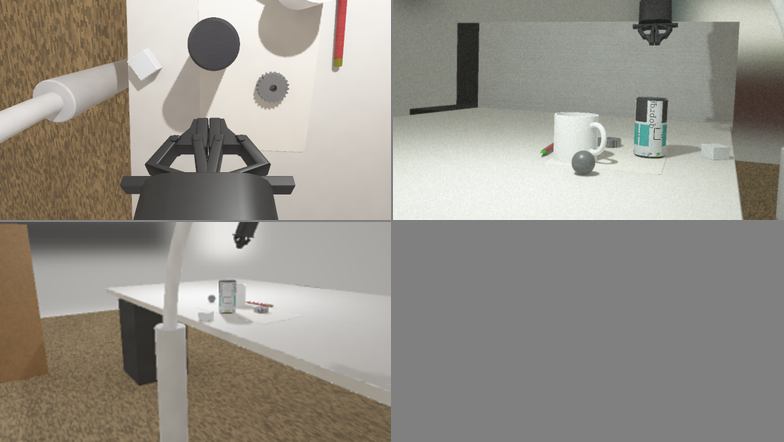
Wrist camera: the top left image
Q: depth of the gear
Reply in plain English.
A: Somewhere near 14.4 inches.
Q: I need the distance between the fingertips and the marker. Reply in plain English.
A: Approximately 12.1 inches.
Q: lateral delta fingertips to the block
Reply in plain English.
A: Looks like 4.8 inches to the left.
